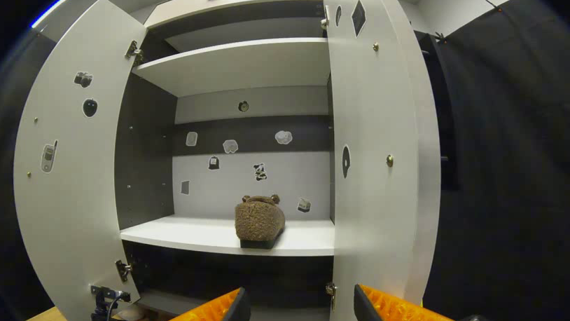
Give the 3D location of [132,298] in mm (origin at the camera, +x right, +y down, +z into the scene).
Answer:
(-381, 358, 341)

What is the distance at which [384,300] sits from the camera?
0.101 m

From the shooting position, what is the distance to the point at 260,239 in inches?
13.52

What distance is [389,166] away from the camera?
141mm

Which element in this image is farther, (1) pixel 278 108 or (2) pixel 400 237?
(1) pixel 278 108

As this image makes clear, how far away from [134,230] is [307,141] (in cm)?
54.7

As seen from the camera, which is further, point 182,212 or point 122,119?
point 182,212

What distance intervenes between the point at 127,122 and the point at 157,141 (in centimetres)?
15.9

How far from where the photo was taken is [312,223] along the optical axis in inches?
22.06

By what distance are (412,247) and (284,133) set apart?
1.904 feet

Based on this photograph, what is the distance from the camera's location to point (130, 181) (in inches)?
18.22

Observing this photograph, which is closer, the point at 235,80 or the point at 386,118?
the point at 386,118

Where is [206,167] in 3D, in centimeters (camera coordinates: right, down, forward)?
(-24.5, 2.2, 67.1)

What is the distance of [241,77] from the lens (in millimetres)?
594

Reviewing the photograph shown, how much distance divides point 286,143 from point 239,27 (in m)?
0.425

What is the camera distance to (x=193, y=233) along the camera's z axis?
0.446 m

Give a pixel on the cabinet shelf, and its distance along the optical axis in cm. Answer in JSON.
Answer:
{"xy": [184, 233], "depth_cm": 44.1}

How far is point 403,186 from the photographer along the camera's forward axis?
12.0cm
